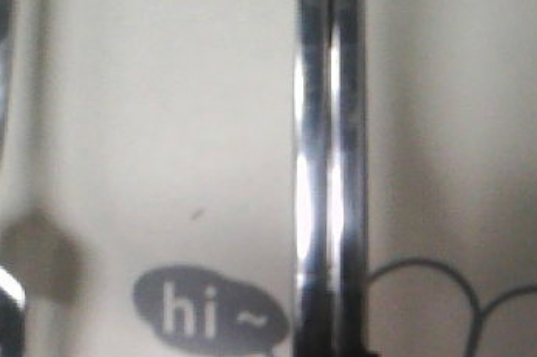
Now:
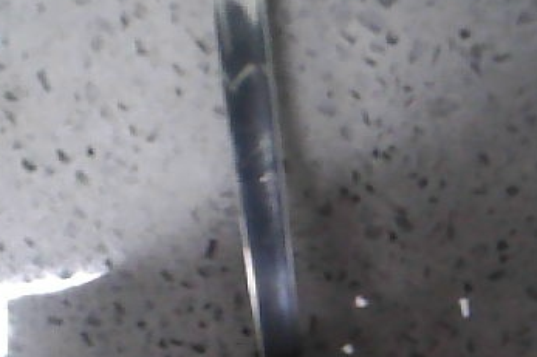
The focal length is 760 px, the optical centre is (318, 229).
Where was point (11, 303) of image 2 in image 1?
out of view
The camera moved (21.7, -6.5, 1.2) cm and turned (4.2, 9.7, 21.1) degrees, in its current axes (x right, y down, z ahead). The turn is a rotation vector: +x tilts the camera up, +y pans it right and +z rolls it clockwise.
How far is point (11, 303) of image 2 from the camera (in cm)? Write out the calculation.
Same point in image 1: out of view, so can't triangulate
Estimated depth ~ 12.4 cm
